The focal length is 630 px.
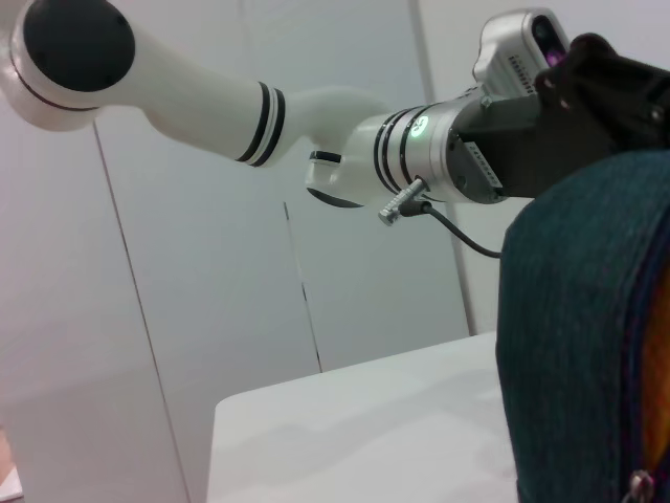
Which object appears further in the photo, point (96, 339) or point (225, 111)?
point (96, 339)

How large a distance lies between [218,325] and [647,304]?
1.30 m

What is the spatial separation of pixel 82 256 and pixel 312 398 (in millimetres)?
883

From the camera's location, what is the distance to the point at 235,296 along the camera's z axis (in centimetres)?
140.6

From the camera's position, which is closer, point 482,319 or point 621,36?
point 621,36

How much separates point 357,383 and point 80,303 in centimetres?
90.2

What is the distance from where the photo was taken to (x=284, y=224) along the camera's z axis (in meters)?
1.38

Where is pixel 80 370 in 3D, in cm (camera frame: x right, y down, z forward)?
(-57.8, 25.7, 140.9)

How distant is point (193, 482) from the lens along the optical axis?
1.46 metres

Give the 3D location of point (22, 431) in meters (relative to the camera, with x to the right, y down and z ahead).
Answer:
(-0.712, 0.395, 1.426)

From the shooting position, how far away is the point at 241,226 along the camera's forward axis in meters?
1.38

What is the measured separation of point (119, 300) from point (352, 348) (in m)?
0.52

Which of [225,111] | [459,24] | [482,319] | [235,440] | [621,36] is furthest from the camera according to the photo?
[482,319]

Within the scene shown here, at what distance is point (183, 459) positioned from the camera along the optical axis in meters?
1.45

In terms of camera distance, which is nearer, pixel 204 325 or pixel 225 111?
pixel 225 111

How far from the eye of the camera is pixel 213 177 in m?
1.36

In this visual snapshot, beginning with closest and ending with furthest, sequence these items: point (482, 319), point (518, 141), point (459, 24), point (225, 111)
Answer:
point (518, 141), point (225, 111), point (459, 24), point (482, 319)

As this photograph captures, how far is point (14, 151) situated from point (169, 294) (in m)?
0.43

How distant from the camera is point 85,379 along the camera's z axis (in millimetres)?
1414

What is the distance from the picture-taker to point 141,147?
1.35 metres

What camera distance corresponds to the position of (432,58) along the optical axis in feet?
4.27

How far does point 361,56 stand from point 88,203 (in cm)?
65.6

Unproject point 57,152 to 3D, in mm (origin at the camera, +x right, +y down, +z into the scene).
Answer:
(-595, -211, 1336)
